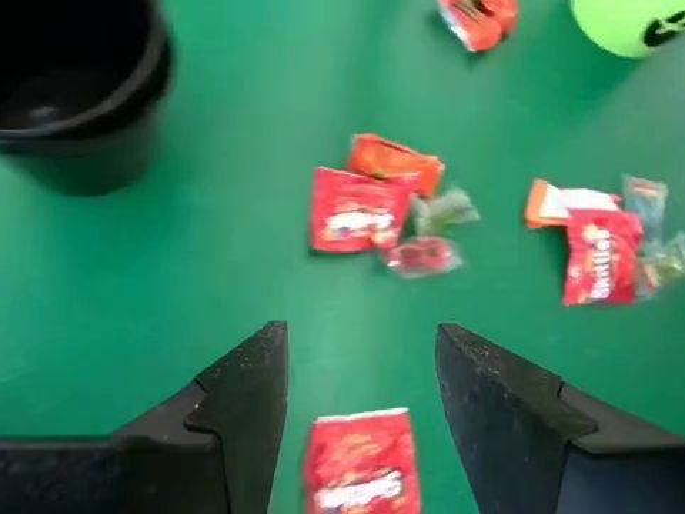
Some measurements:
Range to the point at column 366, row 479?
Depth: 31.1 cm.
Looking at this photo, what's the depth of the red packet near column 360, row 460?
Roughly 31.4 cm.
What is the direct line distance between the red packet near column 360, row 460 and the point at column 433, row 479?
Approximately 5.6 cm.
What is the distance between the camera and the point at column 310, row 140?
Roughly 37.9 cm.
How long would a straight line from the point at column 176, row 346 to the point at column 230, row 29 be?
They're about 26.9 cm apart.
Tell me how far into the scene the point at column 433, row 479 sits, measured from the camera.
Close to 32.7 cm.
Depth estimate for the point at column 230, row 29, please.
It's roughly 39.2 cm from the lens.
